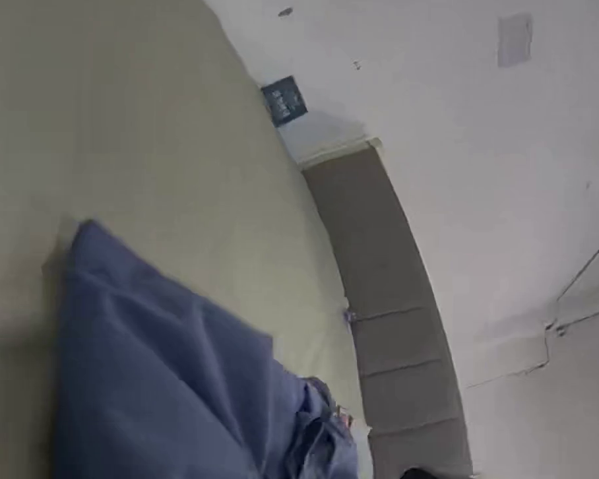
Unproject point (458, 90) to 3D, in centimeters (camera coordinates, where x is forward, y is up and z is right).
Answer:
(132.9, 57.5, 63.0)

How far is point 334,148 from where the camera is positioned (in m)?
1.433

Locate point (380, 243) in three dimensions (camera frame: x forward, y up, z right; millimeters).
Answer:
(1178, -9, 257)

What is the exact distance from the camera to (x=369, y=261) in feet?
3.781

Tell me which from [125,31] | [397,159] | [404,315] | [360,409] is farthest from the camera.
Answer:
[397,159]

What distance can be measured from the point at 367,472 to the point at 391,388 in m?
0.232

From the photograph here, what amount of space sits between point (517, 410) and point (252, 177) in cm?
612.1

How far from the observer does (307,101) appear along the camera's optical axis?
4.158ft

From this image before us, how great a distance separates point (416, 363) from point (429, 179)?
1060mm

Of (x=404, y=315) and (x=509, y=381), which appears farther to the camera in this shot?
(x=509, y=381)

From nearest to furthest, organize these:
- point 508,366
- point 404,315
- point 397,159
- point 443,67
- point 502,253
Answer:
1. point 404,315
2. point 443,67
3. point 397,159
4. point 502,253
5. point 508,366

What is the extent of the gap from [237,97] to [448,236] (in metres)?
1.969

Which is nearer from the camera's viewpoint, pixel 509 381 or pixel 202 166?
pixel 202 166

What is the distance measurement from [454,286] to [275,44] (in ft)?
8.641

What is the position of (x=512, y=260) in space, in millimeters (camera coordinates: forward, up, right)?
(2835, -104, 1773)

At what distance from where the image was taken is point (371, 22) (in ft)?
3.437

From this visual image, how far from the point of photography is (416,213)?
6.615 feet

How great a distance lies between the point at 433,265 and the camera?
263.2 centimetres

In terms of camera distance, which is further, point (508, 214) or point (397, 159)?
point (508, 214)

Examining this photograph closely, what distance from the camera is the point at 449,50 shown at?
117.3 centimetres

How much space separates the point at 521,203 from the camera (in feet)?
6.934

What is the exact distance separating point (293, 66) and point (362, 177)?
1.451 feet

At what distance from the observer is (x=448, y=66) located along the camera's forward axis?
4.039 ft
